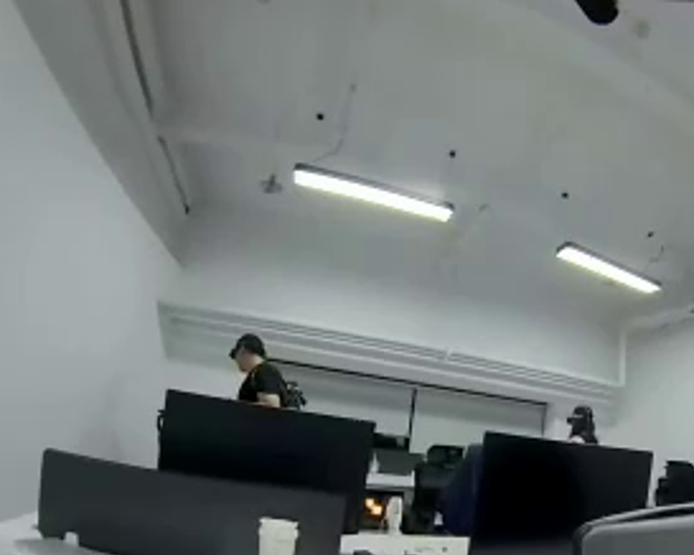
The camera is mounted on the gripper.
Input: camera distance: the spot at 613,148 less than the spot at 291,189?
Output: Yes.
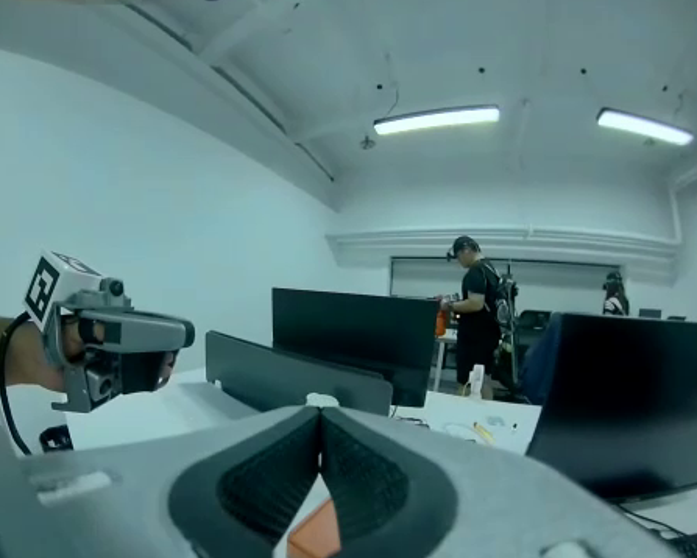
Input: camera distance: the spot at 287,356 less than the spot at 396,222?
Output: Yes.
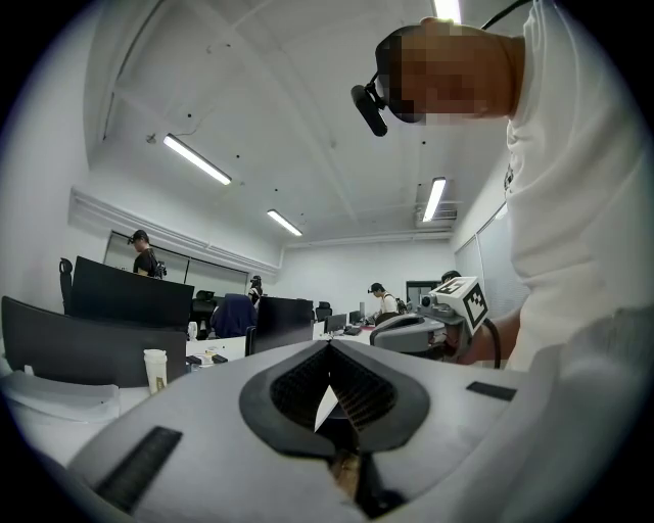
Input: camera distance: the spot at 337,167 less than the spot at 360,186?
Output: Yes.
